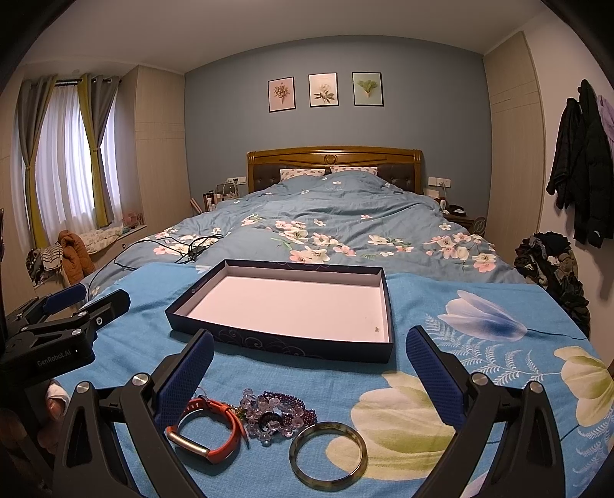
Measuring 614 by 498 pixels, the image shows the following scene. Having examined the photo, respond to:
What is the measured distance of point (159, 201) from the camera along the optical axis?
2.245 meters

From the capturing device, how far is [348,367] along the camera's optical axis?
23.7cm

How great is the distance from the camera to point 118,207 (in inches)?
78.37

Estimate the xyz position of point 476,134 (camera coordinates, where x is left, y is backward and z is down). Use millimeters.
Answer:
(-1738, -1689, -1355)

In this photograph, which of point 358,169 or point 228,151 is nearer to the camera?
point 358,169

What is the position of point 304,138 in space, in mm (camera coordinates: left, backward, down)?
(40, -2179, -1309)

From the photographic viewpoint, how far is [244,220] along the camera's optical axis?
93.4 cm

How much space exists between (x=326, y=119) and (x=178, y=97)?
6.315 ft

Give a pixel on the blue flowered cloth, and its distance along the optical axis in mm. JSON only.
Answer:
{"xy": [441, 307], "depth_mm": 319}

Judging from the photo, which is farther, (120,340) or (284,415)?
(120,340)

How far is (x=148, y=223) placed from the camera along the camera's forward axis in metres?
2.133

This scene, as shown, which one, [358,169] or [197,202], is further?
[197,202]

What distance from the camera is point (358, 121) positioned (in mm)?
1983

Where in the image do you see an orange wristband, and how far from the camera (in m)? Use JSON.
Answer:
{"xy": [226, 416], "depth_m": 0.171}

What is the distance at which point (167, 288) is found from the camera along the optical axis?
0.399m

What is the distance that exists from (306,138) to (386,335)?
93.00 inches

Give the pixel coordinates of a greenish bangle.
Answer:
[328, 456]

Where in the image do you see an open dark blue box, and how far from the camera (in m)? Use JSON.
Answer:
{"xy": [284, 343], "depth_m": 0.250}

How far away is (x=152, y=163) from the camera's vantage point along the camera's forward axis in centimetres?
200.8

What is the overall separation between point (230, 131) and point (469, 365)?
9.389 feet

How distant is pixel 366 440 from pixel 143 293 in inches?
17.46
